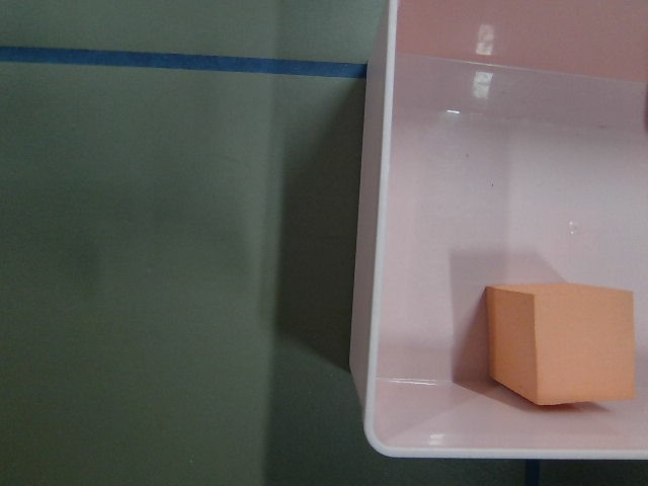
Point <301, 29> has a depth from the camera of 32 centimeters.
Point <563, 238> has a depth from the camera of 33 centimeters.
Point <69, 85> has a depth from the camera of 30 centimeters.
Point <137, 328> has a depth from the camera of 30 centimeters.
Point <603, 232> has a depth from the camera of 33 centimeters.
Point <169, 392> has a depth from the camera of 30 centimeters.
